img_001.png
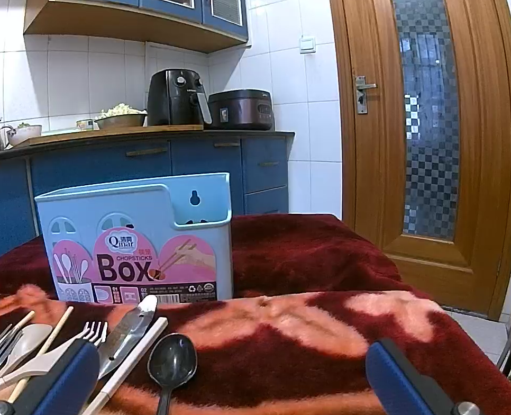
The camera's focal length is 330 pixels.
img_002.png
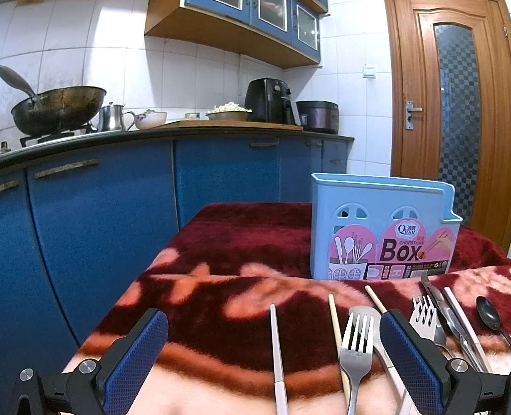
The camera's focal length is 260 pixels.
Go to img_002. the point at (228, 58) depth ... 1.322 metres
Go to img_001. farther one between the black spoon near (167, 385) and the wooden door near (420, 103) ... the wooden door
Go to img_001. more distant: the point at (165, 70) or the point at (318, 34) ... the point at (318, 34)
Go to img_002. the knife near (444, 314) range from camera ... 0.170 metres
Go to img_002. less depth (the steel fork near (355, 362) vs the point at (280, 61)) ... the steel fork near (355, 362)
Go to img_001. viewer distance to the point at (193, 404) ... 0.148 metres
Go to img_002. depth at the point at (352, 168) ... 1.575 metres
